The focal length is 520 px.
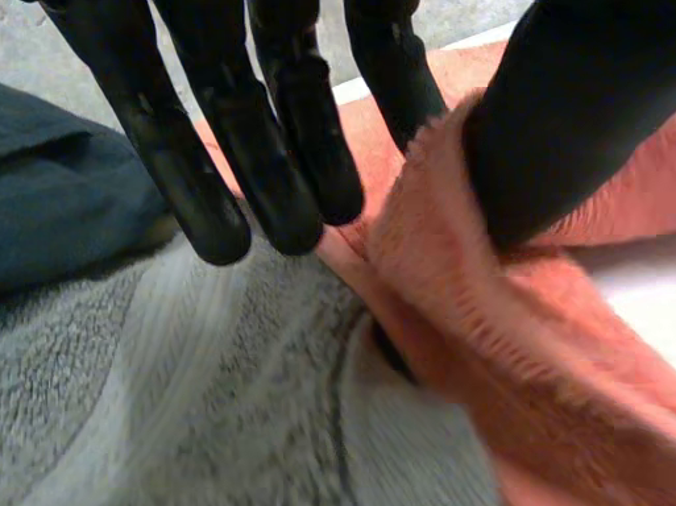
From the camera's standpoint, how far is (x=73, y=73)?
53.0 centimetres

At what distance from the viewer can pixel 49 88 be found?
52.7cm

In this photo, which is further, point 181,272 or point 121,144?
point 121,144

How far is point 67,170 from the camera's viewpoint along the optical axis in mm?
214

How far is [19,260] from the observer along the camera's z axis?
178 mm

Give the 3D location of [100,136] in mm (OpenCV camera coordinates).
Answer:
(-107, -53, 239)

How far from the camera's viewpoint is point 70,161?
220mm

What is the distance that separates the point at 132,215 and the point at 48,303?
52mm

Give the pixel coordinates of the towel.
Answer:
(559, 389)

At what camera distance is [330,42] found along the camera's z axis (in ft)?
2.022

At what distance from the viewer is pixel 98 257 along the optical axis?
8.11 inches

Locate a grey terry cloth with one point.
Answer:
(139, 440)

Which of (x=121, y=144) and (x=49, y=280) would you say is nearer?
(x=49, y=280)

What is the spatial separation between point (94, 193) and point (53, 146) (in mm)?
26

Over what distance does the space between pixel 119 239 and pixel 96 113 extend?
39.7cm

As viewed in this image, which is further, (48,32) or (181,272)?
(48,32)

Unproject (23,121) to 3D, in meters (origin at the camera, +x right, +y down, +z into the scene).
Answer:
(-0.124, -0.052, 0.209)

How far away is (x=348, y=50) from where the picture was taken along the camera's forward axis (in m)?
0.628

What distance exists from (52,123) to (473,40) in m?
0.566
